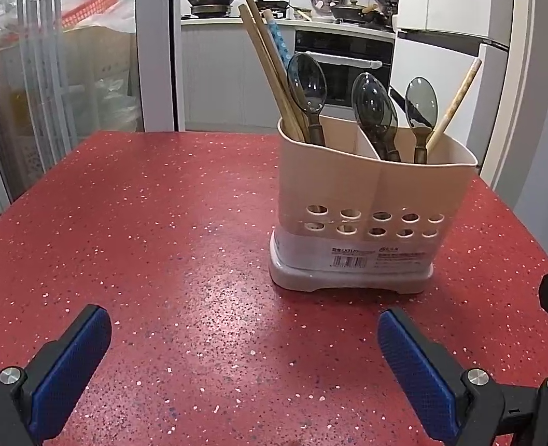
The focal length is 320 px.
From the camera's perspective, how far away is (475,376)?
0.068 m

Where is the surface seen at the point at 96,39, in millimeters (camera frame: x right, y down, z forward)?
(-408, -432, 575)

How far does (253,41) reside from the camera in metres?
0.226

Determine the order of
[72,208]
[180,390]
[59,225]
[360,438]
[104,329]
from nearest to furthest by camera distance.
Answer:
1. [104,329]
2. [360,438]
3. [180,390]
4. [59,225]
5. [72,208]

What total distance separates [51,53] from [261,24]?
2.060 feet

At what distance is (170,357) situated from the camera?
0.683 feet

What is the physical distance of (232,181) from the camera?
42.5cm

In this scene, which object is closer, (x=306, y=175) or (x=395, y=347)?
(x=395, y=347)

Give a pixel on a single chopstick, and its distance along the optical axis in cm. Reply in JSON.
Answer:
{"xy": [455, 105], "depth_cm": 24.5}

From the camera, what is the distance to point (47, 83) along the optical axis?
0.567 meters

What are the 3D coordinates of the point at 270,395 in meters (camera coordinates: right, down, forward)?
(0.000, 0.115, 0.193)

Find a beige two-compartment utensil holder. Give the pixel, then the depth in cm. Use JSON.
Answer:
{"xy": [375, 219], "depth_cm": 22.8}

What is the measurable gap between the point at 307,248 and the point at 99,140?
0.497m

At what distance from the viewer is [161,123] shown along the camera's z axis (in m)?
0.589

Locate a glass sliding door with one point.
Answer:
[53,42]

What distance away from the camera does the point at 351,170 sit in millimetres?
203

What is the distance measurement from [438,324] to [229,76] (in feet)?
6.396

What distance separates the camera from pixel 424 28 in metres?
0.825

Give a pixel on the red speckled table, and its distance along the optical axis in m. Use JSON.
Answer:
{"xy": [162, 276], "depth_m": 0.274}

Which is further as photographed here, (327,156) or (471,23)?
(471,23)

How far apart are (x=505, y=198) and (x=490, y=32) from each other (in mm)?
334
